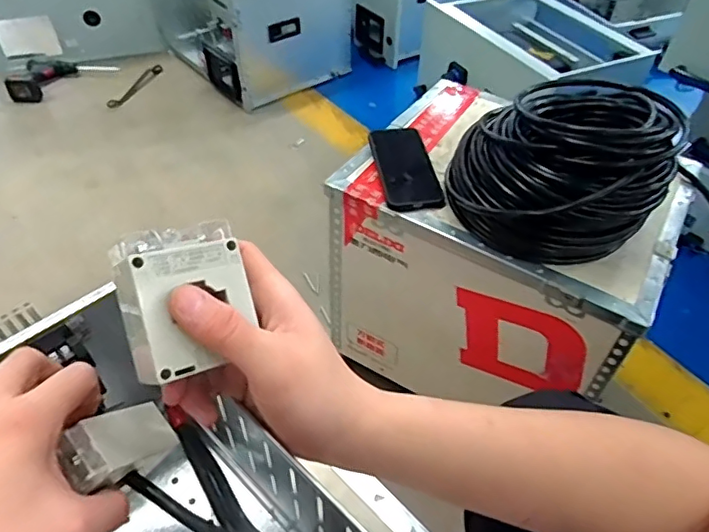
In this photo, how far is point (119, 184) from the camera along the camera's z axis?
1490 mm

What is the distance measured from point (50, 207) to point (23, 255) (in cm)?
17.5

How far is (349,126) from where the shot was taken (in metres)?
1.757

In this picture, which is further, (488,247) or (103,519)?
(488,247)

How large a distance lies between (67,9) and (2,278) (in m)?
1.100

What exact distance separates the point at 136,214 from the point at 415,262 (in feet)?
2.918

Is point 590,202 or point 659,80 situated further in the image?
point 659,80

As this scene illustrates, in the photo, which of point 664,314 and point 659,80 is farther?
point 659,80

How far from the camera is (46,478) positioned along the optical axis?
29.5 centimetres

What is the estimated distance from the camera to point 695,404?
3.491ft

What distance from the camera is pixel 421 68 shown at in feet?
6.105

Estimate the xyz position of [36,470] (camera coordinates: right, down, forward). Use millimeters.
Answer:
(-161, 104, 292)

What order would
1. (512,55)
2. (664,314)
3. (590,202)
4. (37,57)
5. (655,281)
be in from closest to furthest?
(590,202) < (655,281) < (664,314) < (512,55) < (37,57)

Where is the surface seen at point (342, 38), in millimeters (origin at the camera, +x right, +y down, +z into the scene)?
(-38, -758, 1859)

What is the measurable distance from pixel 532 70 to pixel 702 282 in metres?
0.669

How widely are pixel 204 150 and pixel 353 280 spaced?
901 mm

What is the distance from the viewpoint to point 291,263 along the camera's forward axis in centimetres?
127.0

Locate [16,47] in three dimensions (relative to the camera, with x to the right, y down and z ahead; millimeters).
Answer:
(-1102, -714, 1879)

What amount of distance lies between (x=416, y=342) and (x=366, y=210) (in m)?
0.248

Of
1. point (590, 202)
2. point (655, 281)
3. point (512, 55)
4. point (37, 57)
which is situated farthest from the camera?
point (37, 57)

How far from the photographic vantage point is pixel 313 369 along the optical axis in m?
0.304

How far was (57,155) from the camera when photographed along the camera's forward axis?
1.581 metres

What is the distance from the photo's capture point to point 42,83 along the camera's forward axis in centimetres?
184.8
